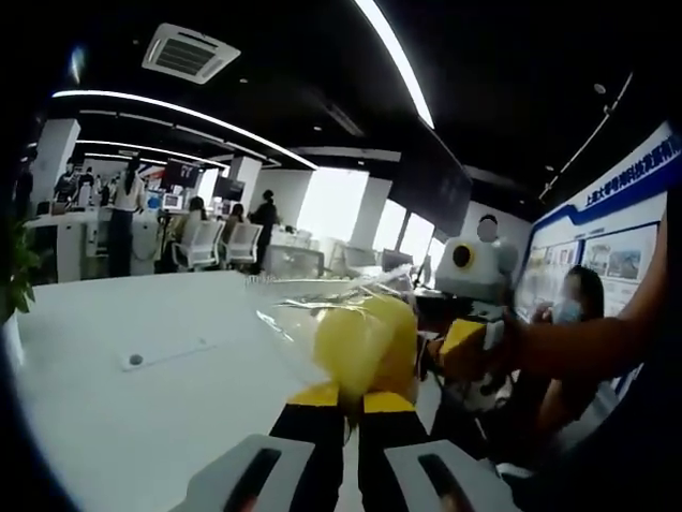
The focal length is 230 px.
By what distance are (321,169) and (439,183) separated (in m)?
4.132

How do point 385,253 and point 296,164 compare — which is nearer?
point 385,253

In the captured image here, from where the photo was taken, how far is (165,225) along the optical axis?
2.598m

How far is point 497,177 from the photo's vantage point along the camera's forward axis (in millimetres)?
2311

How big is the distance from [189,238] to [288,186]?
10.459 feet

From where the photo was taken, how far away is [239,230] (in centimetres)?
254.6

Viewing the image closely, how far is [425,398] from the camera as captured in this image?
1.619 feet

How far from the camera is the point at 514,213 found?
2673 millimetres

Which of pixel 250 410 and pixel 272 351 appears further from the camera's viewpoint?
pixel 272 351

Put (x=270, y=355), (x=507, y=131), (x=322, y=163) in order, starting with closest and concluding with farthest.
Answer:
(x=270, y=355)
(x=507, y=131)
(x=322, y=163)

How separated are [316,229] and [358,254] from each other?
1542mm

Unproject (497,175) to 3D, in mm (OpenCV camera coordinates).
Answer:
(1971, -1084, 2276)

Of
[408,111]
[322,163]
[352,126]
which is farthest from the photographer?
[322,163]

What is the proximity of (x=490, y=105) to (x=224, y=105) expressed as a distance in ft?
12.044

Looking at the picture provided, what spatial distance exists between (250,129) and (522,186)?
4.524 meters

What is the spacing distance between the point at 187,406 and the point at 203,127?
5.198m

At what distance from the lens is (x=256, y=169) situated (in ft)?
16.336

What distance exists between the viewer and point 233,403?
33.5cm

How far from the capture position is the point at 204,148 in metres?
4.658

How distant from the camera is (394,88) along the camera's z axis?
190.9cm

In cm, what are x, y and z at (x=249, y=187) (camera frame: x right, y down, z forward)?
(-220.6, -167.5, 498.2)

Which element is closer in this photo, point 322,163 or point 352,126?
point 352,126

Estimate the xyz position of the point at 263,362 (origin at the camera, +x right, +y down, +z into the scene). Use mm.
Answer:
(-197, 259, 497)
